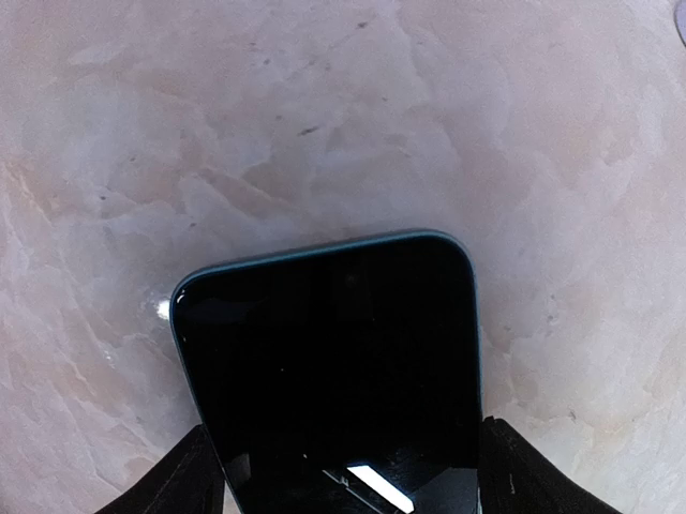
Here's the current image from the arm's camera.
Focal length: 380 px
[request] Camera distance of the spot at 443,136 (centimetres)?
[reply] 8.8
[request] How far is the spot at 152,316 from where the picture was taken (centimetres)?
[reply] 8.9
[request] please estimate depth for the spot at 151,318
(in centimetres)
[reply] 8.9
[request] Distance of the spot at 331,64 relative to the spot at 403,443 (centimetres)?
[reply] 9.8
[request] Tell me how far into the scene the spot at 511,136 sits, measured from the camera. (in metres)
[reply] 0.089
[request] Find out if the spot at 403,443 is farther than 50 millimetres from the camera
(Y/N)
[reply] Y.
